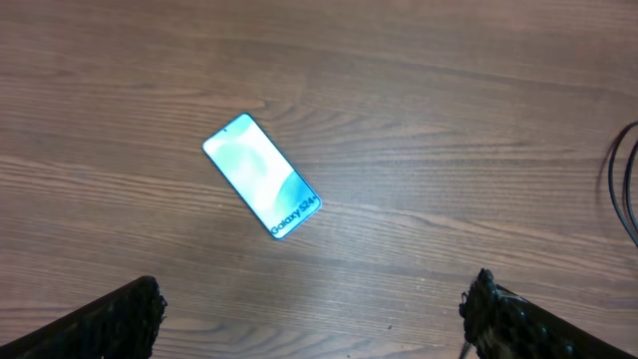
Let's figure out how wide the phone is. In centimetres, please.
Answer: 7.2 centimetres.
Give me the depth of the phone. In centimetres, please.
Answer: 40.6 centimetres.
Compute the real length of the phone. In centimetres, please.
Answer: 15.7 centimetres.
